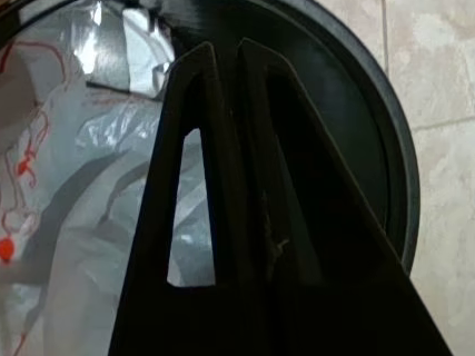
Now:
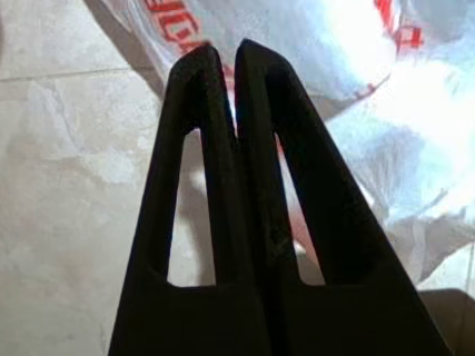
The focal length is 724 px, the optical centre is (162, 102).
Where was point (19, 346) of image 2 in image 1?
out of view
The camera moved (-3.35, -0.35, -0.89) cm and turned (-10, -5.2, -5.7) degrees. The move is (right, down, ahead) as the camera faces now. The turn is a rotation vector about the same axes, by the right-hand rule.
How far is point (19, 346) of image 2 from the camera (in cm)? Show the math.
Same point in image 1: out of view, so can't triangulate
Depth ≈ 70.1 cm
